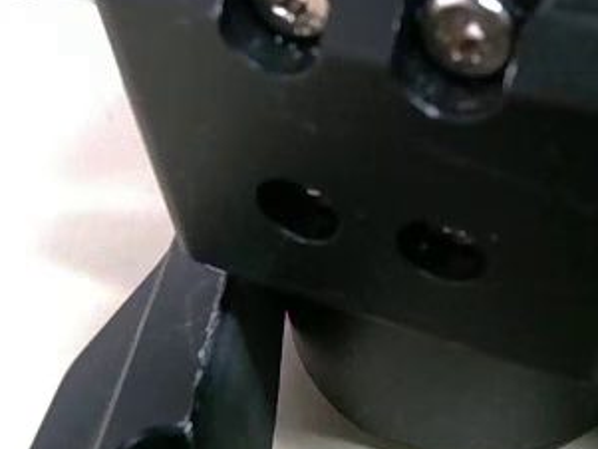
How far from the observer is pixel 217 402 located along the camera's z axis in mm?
67

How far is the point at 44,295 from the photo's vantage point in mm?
108

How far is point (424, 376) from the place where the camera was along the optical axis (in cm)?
7.4

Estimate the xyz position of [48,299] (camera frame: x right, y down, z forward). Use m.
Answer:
(-0.032, 0.009, 0.107)

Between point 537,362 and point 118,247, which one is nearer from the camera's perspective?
point 537,362

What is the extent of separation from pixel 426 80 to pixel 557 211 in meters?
0.012

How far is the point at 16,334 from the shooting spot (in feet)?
0.345

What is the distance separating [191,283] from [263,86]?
0.027 meters

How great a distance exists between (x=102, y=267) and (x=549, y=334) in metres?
0.069

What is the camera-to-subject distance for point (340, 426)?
0.094 m

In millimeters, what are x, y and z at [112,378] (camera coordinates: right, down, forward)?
(-15, 12, 66)

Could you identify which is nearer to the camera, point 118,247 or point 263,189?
point 263,189

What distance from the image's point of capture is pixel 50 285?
10.8cm

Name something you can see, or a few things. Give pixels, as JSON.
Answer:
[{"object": "screws", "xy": [461, 26]}]

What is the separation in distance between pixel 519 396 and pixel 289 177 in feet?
0.115

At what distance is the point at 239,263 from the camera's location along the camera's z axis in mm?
60

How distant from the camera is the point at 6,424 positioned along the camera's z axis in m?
0.098
